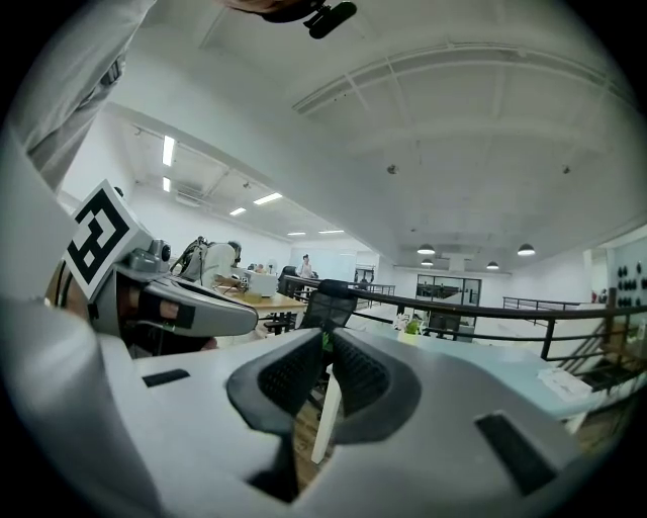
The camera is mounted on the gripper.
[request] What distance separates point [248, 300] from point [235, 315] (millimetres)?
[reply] about 1395 mm
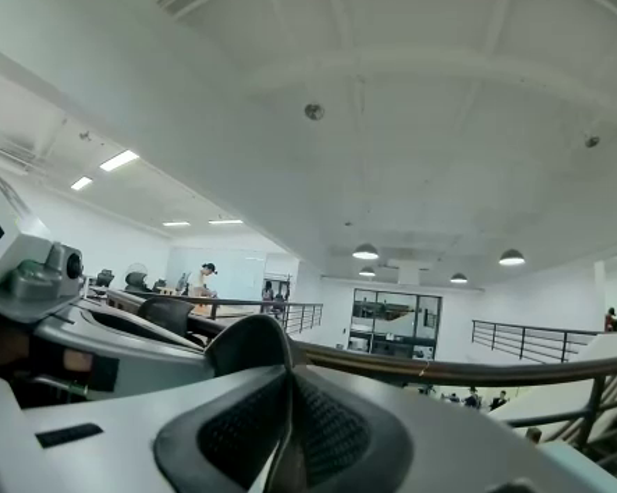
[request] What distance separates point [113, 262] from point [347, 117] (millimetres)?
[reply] about 6301 mm
